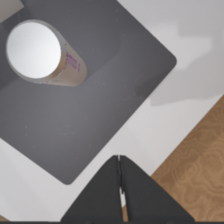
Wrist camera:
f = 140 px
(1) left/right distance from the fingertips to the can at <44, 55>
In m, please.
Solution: left: 0.06
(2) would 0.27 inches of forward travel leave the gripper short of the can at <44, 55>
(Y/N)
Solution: Y
